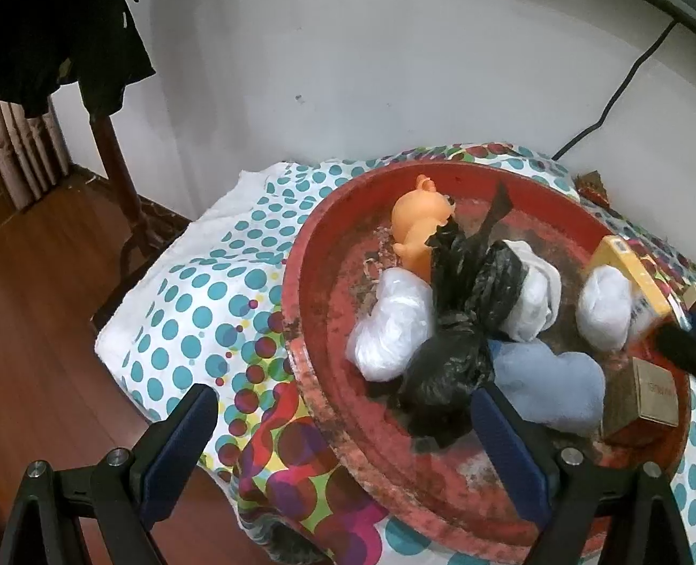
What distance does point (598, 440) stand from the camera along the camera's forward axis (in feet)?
0.499

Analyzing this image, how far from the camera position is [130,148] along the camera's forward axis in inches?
38.90

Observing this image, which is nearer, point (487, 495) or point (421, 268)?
point (487, 495)

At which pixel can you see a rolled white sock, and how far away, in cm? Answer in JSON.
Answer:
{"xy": [606, 310], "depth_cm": 17.6}

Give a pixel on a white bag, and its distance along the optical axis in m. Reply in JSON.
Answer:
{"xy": [389, 328], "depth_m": 0.166}

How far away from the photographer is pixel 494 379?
162mm

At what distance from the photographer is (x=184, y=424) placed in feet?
0.255

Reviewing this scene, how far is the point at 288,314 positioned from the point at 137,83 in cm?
104.9

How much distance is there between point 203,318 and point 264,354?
0.077 m

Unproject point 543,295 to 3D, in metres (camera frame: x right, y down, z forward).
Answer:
(0.111, 0.006, 0.163)

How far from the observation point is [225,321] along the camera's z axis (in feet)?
1.080

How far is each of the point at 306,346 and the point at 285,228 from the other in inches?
14.55

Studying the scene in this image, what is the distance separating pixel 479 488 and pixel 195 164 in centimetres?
97.3

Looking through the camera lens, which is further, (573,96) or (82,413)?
(82,413)

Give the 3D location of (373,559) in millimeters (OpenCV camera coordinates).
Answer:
(13, 132, 116)

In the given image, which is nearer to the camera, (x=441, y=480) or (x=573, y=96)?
(x=441, y=480)

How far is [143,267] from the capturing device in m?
0.440

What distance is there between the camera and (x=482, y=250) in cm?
16.0

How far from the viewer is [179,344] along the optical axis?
1.041 ft

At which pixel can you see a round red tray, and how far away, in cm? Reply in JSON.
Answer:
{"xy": [303, 328], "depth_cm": 16.0}

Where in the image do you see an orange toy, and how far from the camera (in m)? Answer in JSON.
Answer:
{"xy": [418, 229], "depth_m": 0.212}
